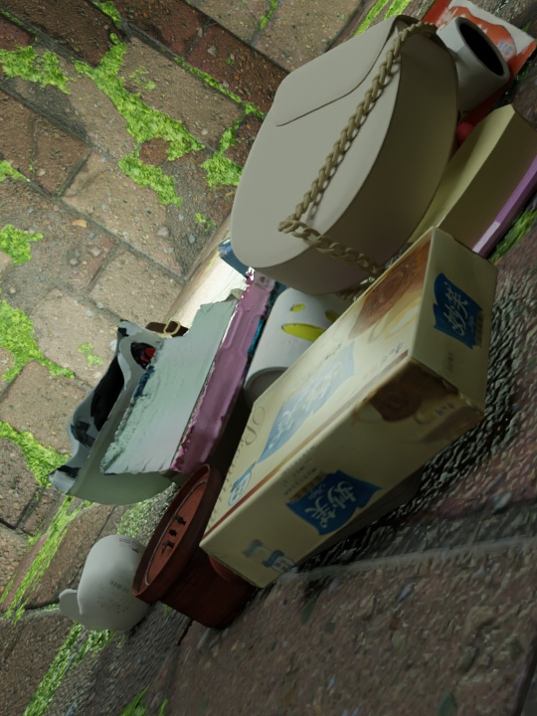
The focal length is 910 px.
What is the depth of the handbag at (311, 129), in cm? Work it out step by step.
Edges: (411, 17), (291, 287)
Actual size ≈ 23.9 cm
Size in pixels = √((411 − 291)² + (287 − 17)²) = 295 px
Depth = focal length × actual size ÷ size in pixels = 910 × 23.9 ÷ 295 = 73.7 cm
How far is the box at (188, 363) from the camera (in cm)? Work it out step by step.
Edges: (254, 275), (160, 475)
Actual size ≈ 20.4 cm
Size in pixels = √((254 − 160)² + (475 − 275)²) = 221 px
Depth = focal length × actual size ÷ size in pixels = 910 × 20.4 ÷ 221 = 84.0 cm
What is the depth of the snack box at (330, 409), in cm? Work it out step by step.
Edges: (210, 555), (496, 268)
Actual size ≈ 25.6 cm
Size in pixels = √((496 − 210)² + (555 − 268)²) = 405 px
Depth = focal length × actual size ÷ size in pixels = 910 × 25.6 ÷ 405 = 57.5 cm
